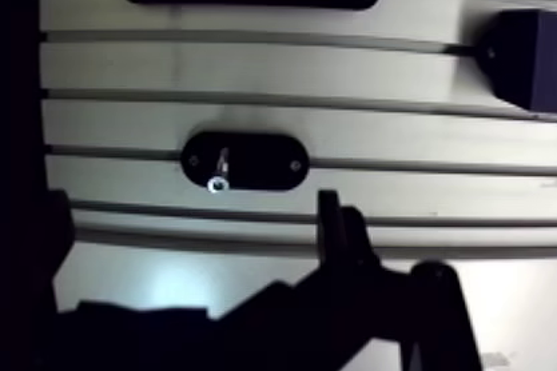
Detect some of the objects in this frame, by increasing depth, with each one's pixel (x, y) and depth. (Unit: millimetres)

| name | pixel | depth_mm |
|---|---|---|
| silver metal bolt | [218, 182] | 377 |
| silver metal nut | [215, 184] | 380 |
| black oval mounting plate | [249, 160] | 404 |

